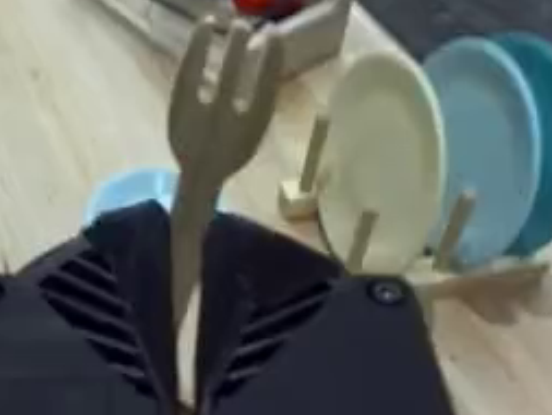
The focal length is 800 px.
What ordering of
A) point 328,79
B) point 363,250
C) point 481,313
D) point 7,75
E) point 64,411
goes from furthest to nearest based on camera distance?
point 328,79 → point 7,75 → point 481,313 → point 363,250 → point 64,411

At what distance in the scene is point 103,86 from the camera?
52.6 centimetres

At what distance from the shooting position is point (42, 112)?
1.637 feet

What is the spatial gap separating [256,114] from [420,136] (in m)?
0.190

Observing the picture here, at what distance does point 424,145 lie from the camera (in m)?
0.367

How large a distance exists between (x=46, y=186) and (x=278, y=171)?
13.9 cm

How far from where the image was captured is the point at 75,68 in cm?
53.4

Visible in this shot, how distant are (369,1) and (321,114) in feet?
6.384

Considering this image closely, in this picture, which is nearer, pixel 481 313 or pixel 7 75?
pixel 481 313

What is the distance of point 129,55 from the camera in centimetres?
55.3

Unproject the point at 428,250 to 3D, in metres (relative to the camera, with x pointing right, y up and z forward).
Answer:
(0.081, -0.022, 0.444)

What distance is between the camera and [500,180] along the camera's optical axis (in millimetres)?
392

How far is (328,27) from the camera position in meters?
0.554

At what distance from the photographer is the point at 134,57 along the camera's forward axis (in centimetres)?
55.1

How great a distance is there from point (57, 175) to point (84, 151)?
0.086ft

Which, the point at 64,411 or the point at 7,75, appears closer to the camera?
the point at 64,411

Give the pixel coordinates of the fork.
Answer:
(204, 171)

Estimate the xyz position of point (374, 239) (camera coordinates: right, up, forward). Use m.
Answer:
(0.046, -0.015, 0.396)
